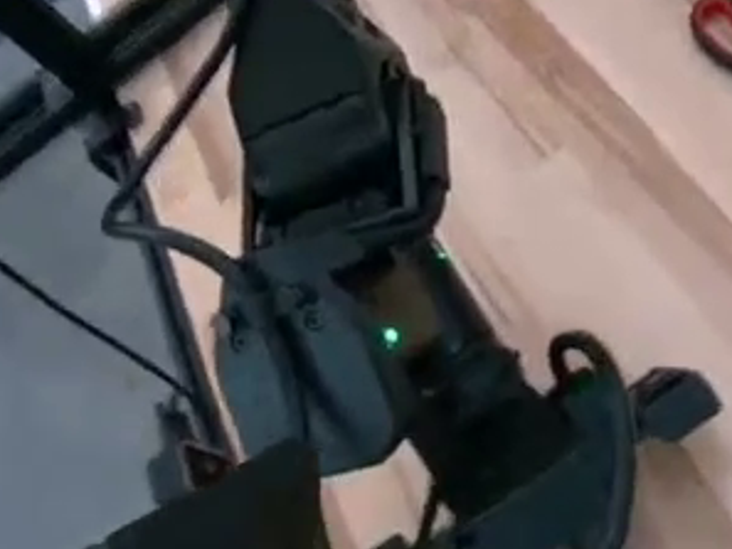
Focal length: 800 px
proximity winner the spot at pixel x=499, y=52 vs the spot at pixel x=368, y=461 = The spot at pixel x=368, y=461.
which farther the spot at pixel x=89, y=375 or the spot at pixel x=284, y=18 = The spot at pixel x=89, y=375.
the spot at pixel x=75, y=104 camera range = 75.2 centimeters.
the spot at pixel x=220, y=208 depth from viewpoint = 61.6 centimeters.
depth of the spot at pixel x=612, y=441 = 28.3 centimeters.
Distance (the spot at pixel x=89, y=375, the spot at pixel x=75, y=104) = 116.7 centimeters.
